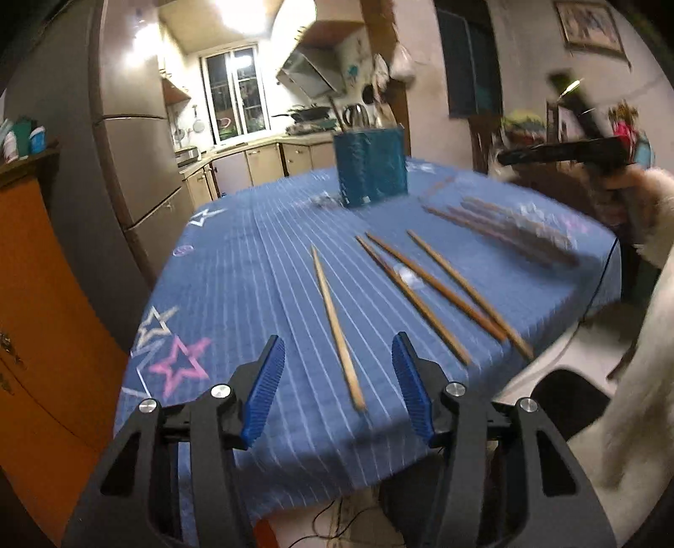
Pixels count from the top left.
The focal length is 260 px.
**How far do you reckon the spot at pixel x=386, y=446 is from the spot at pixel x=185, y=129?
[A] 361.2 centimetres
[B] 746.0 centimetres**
A

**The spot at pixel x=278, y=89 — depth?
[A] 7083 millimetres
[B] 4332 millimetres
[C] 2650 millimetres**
C

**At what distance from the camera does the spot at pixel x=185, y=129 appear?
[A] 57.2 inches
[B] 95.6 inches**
B

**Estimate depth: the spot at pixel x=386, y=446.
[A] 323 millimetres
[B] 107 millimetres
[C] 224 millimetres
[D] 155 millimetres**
D

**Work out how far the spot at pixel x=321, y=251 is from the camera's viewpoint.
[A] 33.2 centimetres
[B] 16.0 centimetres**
A

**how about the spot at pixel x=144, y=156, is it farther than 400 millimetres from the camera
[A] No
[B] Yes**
B

